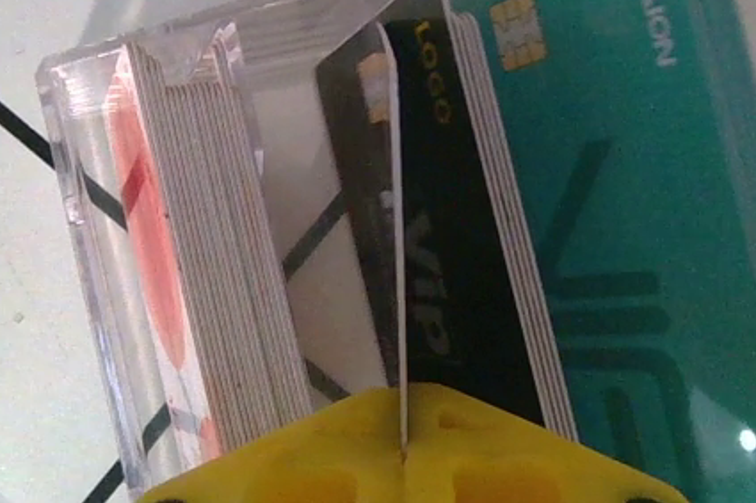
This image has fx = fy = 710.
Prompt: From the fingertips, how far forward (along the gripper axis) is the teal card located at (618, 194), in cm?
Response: Roughly 2.1 centimetres

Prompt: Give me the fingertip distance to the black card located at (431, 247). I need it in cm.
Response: Roughly 2.7 centimetres

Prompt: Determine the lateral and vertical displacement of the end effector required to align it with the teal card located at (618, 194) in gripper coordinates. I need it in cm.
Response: Right: 3.2 centimetres, up: 2.3 centimetres

